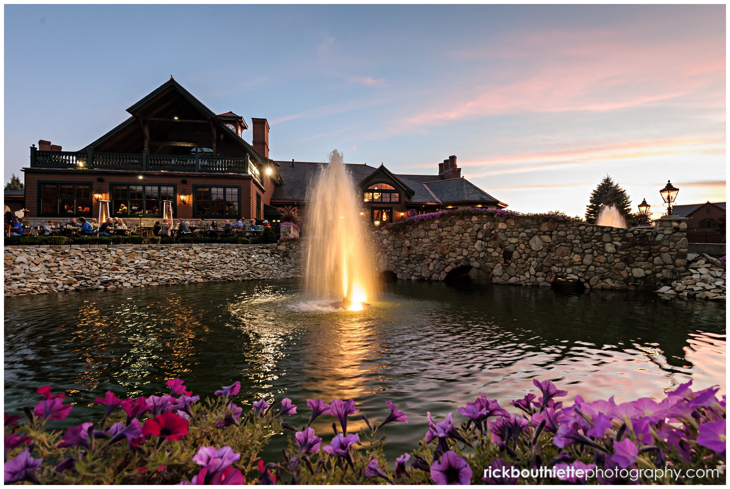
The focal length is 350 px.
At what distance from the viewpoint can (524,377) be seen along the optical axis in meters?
5.28

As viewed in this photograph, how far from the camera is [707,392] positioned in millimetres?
2020

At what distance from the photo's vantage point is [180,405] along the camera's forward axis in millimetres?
2432

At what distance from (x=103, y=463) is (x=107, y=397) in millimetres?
393

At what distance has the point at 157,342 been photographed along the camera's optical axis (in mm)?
7094

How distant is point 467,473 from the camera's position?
188cm

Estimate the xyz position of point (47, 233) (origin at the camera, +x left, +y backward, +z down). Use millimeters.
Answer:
(17412, -19219, -612)

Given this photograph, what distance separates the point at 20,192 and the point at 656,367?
2019 inches

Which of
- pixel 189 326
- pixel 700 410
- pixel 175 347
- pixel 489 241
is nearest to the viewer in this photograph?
pixel 700 410

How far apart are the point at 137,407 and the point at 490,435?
6.98 ft

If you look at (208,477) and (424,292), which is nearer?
(208,477)

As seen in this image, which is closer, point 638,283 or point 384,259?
point 638,283

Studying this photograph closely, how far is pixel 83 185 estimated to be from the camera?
23844 mm

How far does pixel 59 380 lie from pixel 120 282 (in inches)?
495

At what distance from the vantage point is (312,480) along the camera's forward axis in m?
2.01

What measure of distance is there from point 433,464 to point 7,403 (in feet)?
18.4

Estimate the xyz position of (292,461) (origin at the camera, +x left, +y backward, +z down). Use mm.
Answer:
(435, -2117, 1308)

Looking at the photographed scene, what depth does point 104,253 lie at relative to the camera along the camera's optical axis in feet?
54.3

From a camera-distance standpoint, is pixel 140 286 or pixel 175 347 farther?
pixel 140 286

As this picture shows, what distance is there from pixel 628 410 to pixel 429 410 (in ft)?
8.45

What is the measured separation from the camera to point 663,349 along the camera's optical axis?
262 inches

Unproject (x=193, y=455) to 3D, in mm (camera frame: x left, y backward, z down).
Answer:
(1067, -2180, 1312)

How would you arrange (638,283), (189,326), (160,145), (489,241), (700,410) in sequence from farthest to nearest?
1. (160,145)
2. (489,241)
3. (638,283)
4. (189,326)
5. (700,410)
